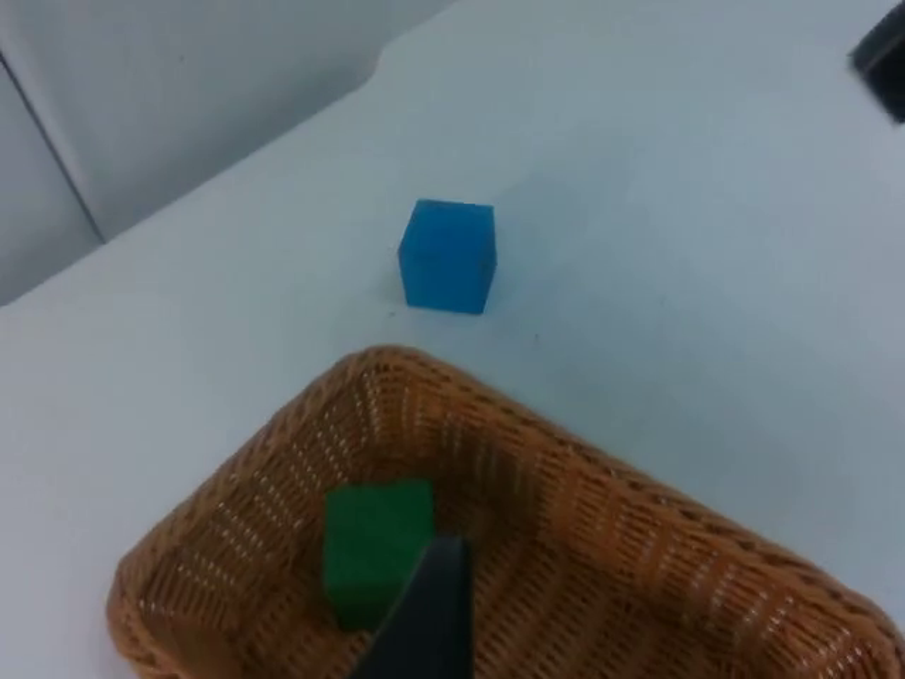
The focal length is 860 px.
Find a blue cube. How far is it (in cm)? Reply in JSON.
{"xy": [447, 253], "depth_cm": 51.6}
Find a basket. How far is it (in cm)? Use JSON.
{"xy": [594, 454], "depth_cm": 40.0}
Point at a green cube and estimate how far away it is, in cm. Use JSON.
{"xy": [371, 548], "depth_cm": 38.0}
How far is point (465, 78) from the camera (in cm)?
72.8
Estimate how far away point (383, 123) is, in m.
0.70
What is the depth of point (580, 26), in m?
0.77
